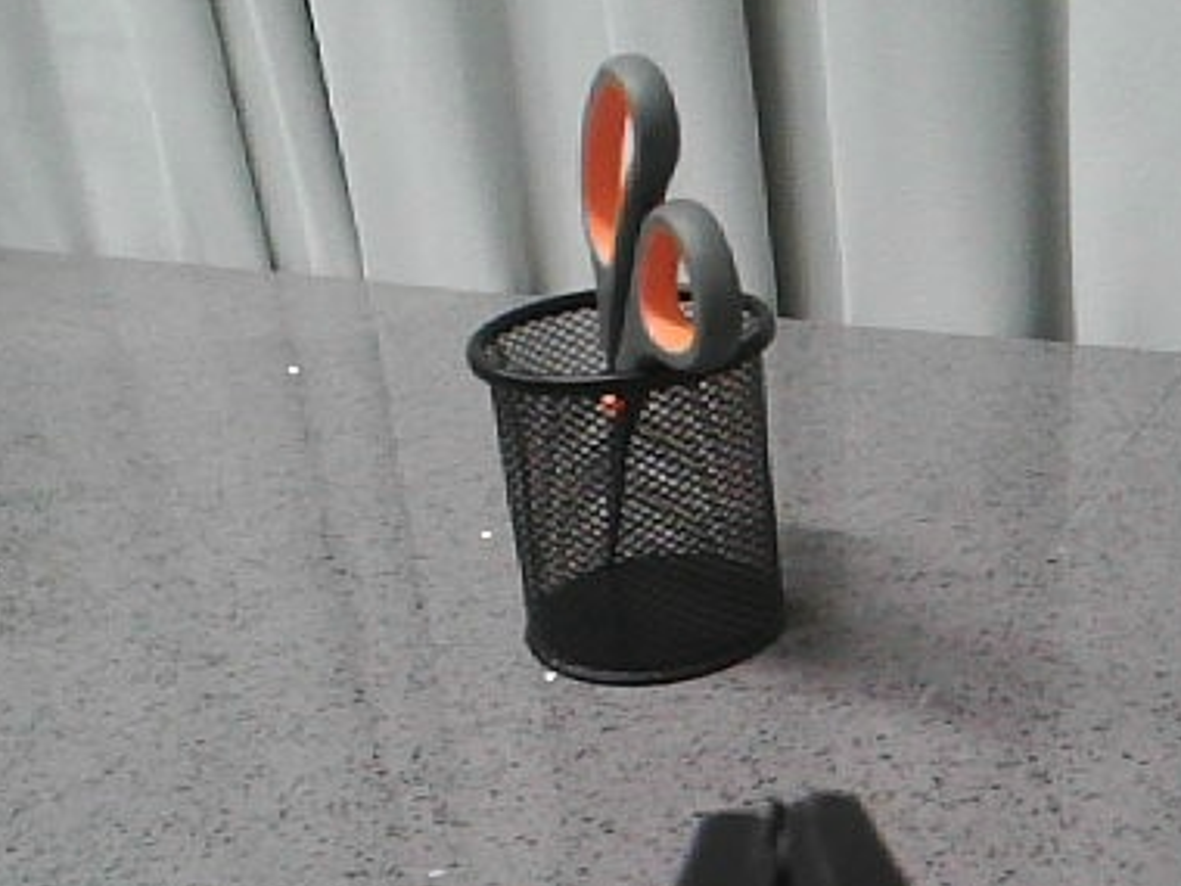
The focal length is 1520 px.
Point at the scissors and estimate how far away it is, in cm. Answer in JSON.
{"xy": [669, 293], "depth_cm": 37.8}
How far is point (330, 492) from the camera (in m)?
0.594
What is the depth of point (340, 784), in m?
0.406
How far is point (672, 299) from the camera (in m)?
0.378
